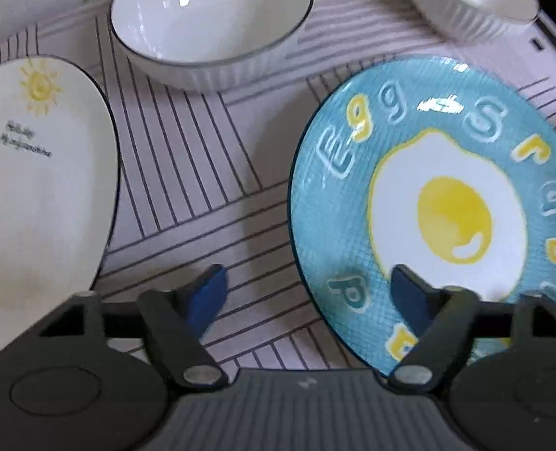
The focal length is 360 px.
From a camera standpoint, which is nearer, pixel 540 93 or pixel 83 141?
pixel 83 141

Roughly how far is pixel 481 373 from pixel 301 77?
0.210 metres

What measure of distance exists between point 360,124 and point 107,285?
16.7cm

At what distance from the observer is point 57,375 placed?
0.061 meters

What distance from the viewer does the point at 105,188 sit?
17.6cm

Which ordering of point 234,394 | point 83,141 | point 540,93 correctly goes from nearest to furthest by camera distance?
point 234,394 < point 83,141 < point 540,93

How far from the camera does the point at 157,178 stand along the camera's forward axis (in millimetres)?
201

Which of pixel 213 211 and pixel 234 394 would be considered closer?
pixel 234 394

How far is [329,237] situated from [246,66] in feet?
0.325

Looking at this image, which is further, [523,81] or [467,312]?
[523,81]

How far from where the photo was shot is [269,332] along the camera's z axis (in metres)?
0.182

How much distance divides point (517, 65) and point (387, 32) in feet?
0.409

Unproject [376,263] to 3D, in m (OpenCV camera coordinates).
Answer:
(0.052, 0.020, 0.187)

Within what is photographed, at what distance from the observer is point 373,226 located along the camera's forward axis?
0.193 meters

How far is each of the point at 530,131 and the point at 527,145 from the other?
0.034 feet

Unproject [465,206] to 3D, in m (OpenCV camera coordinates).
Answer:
(0.113, -0.010, 0.201)

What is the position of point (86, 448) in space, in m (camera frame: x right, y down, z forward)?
(-0.032, 0.037, 0.045)

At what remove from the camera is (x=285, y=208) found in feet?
0.661

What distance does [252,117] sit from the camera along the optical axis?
0.215 meters

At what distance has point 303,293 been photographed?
189mm

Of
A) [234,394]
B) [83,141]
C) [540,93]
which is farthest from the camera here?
[540,93]

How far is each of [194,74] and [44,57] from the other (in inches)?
4.65

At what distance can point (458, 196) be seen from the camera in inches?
7.95
